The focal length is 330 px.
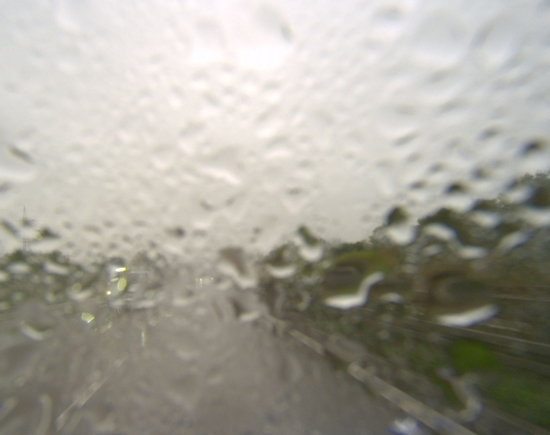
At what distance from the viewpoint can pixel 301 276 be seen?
12.1 metres

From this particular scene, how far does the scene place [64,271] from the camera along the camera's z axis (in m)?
41.6

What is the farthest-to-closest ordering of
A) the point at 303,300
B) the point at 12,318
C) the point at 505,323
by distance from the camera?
the point at 12,318 → the point at 303,300 → the point at 505,323

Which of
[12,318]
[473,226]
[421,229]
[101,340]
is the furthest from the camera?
[421,229]

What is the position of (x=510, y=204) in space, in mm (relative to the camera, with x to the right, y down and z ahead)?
(23090, -575, 41286)

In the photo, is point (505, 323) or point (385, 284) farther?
point (385, 284)

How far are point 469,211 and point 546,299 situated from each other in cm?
4670

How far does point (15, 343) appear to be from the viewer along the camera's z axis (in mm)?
6864

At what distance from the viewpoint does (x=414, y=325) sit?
7957 millimetres

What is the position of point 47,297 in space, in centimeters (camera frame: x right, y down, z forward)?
(-2262, 765, 2809)

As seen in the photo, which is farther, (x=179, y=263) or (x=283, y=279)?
(x=283, y=279)

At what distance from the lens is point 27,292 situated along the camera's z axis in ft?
86.6

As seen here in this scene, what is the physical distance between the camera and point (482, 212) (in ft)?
145

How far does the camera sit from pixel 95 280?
47.6 m

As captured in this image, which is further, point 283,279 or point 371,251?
point 371,251

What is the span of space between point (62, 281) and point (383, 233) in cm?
5718

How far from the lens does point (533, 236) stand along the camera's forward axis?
37165 millimetres

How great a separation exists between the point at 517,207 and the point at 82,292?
48.1m

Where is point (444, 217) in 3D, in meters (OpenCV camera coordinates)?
(20.86, 0.79, 49.84)

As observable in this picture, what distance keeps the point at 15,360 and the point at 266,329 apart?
6703 millimetres

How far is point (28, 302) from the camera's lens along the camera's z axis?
21.7 meters

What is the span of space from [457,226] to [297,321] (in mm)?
42859

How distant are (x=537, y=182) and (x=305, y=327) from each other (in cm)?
3960
